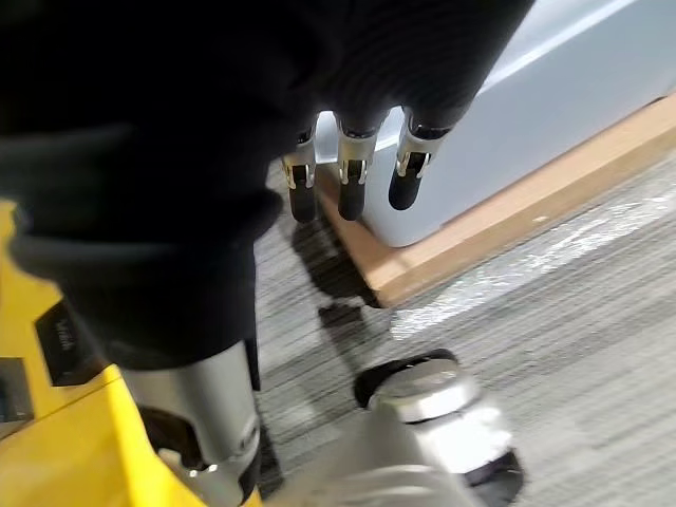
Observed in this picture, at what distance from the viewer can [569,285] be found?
505 mm

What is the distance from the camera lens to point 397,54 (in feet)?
0.204

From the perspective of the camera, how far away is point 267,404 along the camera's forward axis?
56.4 centimetres

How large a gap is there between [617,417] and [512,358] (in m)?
0.162

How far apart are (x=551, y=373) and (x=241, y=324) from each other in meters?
0.570

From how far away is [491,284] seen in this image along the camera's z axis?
529mm

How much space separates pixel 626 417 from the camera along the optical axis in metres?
0.461

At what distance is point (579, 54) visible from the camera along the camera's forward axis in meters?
0.225

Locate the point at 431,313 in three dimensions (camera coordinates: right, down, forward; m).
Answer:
(0.172, 0.080, 0.536)

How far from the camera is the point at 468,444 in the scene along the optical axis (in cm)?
23.7

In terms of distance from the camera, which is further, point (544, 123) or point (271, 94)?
point (544, 123)

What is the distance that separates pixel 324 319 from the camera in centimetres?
57.3

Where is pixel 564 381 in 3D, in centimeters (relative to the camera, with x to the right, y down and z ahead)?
(35.6, 17.6, 48.3)

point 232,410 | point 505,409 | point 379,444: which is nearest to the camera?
point 232,410

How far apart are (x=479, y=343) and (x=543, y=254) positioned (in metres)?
0.182

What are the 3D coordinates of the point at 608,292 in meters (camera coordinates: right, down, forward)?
(0.432, 0.041, 0.492)

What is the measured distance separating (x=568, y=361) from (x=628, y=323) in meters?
0.106

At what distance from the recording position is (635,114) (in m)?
0.352

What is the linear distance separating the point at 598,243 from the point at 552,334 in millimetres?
164

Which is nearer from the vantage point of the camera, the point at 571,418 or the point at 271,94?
the point at 271,94

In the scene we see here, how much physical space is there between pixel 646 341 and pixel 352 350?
44.2 cm

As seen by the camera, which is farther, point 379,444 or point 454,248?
point 454,248

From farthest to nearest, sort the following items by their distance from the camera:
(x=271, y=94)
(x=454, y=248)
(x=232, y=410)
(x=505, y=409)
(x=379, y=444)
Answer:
(x=505, y=409) → (x=454, y=248) → (x=379, y=444) → (x=232, y=410) → (x=271, y=94)
